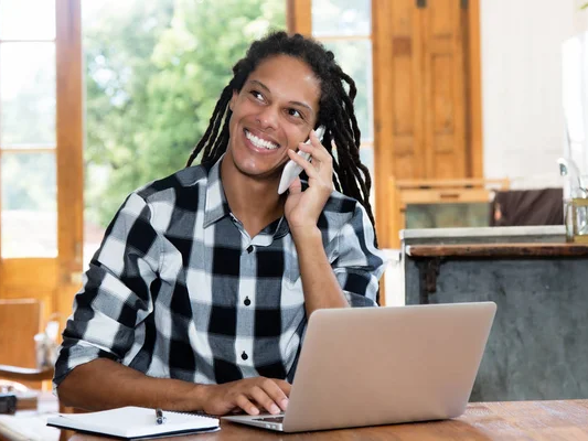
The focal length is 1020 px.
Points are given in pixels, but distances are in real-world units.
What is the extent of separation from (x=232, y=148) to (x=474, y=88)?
447 centimetres

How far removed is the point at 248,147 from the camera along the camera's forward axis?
6.31 ft

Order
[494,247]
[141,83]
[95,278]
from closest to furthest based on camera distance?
[95,278] → [494,247] → [141,83]

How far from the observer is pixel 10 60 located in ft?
20.0

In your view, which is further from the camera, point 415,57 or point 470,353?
point 415,57

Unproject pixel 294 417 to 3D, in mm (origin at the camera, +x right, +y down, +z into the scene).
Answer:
(0, 245, 1272)

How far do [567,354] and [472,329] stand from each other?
2083 mm

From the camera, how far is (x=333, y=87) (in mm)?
2056

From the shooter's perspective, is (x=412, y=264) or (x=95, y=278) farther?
(x=412, y=264)

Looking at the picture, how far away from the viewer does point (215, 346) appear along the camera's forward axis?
71.3 inches

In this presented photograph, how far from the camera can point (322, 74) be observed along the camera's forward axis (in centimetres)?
200

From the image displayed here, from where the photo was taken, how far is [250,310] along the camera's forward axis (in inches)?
72.6

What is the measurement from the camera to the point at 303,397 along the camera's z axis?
1264mm

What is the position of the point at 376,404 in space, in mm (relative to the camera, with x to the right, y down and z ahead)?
(108, 240, 1336)

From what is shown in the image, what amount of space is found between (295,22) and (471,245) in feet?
10.8

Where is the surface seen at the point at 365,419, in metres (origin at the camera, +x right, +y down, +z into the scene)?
(0.09, 0.26, 1.34)

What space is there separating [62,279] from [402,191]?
2095mm

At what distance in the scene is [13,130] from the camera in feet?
20.1

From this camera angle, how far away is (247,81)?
1.97 metres

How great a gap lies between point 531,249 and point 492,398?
0.50 m

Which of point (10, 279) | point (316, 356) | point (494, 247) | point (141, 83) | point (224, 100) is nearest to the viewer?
point (316, 356)

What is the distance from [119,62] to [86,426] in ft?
40.9

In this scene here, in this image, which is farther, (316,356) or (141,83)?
(141,83)
